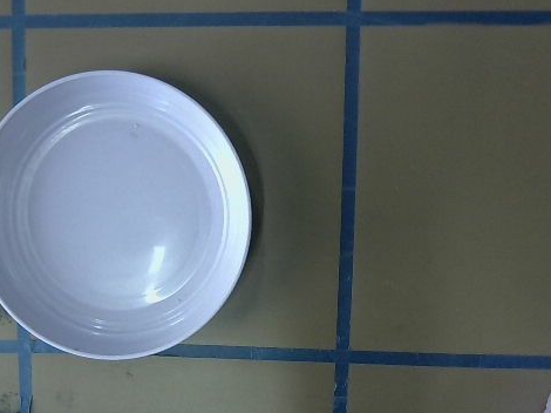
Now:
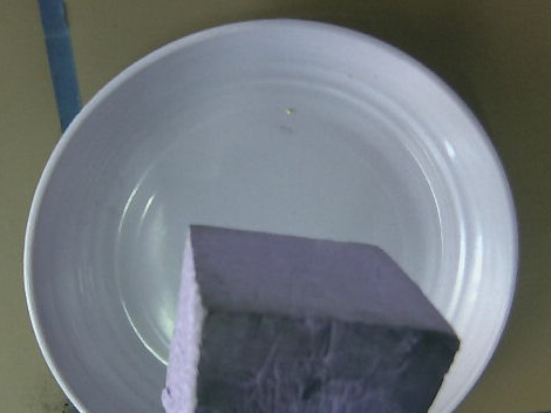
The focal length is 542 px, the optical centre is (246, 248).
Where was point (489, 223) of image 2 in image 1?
[242, 199]
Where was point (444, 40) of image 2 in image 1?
[228, 94]
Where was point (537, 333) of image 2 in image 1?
[291, 288]
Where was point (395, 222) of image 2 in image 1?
[196, 198]
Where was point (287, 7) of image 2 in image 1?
[140, 69]
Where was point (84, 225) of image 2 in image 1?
[11, 175]
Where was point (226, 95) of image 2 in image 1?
[99, 112]
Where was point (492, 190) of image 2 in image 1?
[241, 178]
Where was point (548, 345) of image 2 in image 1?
[298, 297]
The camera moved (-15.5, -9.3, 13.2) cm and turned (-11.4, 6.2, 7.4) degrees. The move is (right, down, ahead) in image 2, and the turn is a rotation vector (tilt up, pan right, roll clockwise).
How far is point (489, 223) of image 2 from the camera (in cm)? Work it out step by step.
Same point in image 1: (242, 199)
Lens distortion: small
With the camera's turn undone = (242, 199) rotated by (11.4, -6.2, -7.4) degrees = (168, 91)
Parallax in x = 168 - 489 = -321 px
Pixels from centre = 168 - 246 = -78 px
Depth = (focal length * move right - pixels from centre * move ahead) / parallax = (542 * (-15.5) - (-78) * 13.2) / (-321) = (-8401 - (-1029.6)) / (-321) = -7371.4 / (-321) = 23.0 cm
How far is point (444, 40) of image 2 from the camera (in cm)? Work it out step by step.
Same point in image 1: (228, 94)
Lens distortion: small
With the camera's turn undone = (228, 94) rotated by (11.4, -6.2, -7.4) degrees = (136, -26)
Parallax in x = 136 - 444 = -308 px
Pixels from centre = 136 - 246 = -110 px
Depth = (focal length * move right - pixels from centre * move ahead) / parallax = (542 * (-15.5) - (-110) * 13.2) / (-308) = (-8401 - (-1452)) / (-308) = -6949 / (-308) = 22.6 cm
